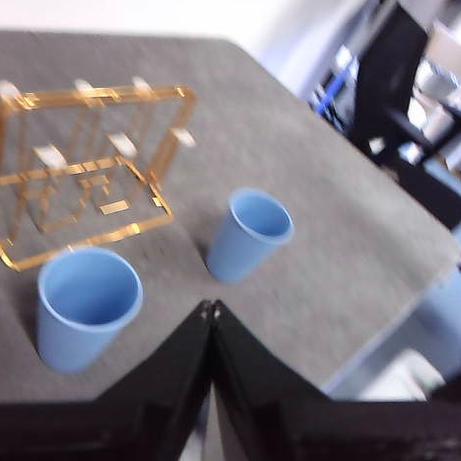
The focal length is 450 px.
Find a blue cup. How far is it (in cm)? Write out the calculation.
Pixel: (90, 288)
Endpoints: (38, 347), (120, 258)
Apparent size = sqrt((120 - 38)**2 + (347 - 258)**2) = 121 px
Real size ~ 10.8 cm
Depth = focal length * real size / apparent size = 450 * 10.8 / 121 = 40.2 cm
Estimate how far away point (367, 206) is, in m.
0.863
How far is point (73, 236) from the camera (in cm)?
53.4
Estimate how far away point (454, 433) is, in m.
0.052
